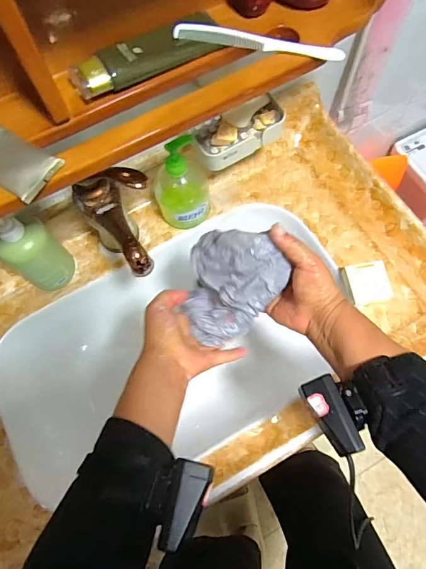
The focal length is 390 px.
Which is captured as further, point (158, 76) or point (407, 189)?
point (407, 189)

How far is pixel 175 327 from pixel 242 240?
12.1 cm

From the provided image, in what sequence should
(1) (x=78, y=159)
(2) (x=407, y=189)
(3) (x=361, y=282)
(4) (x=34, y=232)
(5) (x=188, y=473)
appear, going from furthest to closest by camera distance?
(2) (x=407, y=189) → (3) (x=361, y=282) → (4) (x=34, y=232) → (1) (x=78, y=159) → (5) (x=188, y=473)

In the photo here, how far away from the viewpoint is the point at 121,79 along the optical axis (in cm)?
39.3

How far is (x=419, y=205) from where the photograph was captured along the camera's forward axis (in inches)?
43.47

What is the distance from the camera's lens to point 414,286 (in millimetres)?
606

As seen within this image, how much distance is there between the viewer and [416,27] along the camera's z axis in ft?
3.608

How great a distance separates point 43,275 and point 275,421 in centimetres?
39.8

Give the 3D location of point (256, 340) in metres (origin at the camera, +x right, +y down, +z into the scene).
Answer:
(0.082, 0.107, 0.731)

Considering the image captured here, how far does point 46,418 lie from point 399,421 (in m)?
0.509

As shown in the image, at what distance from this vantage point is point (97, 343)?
66.9 centimetres

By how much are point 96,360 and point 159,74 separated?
0.458m

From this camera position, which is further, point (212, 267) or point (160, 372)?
point (212, 267)

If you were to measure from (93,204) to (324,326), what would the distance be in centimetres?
33.4

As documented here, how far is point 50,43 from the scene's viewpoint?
16.15 inches

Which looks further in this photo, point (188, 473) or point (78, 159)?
point (78, 159)

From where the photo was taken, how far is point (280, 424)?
53.5 centimetres

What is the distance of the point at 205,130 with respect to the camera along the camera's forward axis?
58.2cm

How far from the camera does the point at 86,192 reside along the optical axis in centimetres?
50.9

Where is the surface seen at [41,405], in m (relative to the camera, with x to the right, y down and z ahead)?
(-0.267, 0.189, 0.603)

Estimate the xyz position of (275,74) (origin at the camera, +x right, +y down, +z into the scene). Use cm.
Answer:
(6.6, -22.4, 41.4)

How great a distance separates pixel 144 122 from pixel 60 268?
29.4 centimetres

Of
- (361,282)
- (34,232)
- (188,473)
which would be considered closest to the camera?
(188,473)
